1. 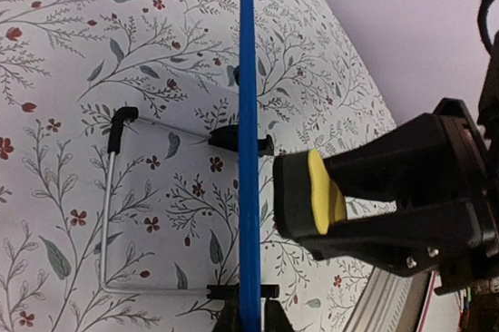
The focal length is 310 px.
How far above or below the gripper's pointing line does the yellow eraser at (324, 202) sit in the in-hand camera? up 13 mm
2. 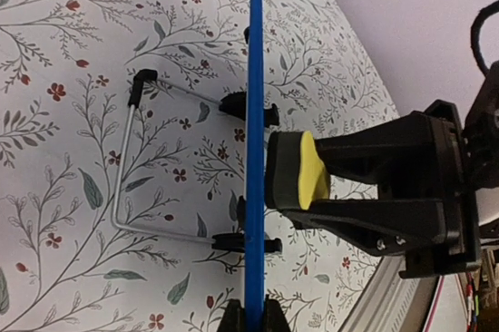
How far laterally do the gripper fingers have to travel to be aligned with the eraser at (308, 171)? right 26 mm
